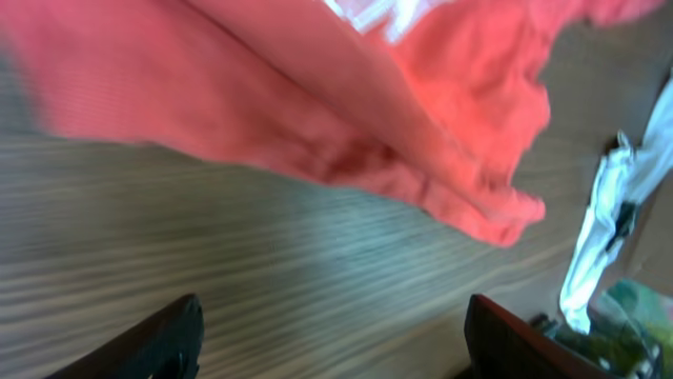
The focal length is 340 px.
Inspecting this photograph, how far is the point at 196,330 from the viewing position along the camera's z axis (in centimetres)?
9.1

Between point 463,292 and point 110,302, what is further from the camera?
point 463,292

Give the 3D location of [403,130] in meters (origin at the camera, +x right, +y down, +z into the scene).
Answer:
(0.034, -0.031, 0.177)

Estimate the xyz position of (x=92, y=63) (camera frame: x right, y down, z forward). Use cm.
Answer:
(-8.0, -4.2, 11.1)

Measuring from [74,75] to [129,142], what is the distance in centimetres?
2.6

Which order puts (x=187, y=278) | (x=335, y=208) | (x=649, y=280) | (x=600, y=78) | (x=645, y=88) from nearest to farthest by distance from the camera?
(x=187, y=278)
(x=335, y=208)
(x=600, y=78)
(x=645, y=88)
(x=649, y=280)

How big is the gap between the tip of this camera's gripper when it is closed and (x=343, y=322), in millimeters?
142

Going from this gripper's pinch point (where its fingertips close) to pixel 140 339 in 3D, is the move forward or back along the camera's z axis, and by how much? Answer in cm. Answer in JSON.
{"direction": "back", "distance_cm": 2.8}

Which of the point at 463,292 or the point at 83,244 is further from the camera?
the point at 463,292

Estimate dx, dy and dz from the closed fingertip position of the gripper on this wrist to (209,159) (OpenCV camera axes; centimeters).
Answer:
(-5.2, -4.7, 4.7)

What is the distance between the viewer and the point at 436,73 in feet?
0.63

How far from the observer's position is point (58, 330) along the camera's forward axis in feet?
0.43

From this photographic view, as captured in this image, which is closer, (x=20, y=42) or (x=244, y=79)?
(x=20, y=42)

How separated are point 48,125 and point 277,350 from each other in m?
0.16

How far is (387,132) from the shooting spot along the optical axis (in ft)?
0.57

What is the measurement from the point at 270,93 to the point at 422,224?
0.480 ft

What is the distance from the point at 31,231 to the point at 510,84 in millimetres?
255

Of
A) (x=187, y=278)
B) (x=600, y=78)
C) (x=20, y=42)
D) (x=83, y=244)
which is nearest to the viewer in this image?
(x=20, y=42)

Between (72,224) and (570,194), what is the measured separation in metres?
0.45

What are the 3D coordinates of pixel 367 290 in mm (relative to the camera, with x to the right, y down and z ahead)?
(20, 67, 230)

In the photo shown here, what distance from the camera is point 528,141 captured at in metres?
0.27

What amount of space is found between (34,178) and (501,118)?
0.25 metres

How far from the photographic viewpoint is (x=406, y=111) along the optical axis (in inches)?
6.66

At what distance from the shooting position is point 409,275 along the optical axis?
0.25 meters

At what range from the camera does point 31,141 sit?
109 mm

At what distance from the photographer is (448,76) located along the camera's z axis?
196mm

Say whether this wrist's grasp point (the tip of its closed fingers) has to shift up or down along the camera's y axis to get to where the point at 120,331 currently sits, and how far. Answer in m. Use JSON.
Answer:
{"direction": "down", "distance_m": 0.026}
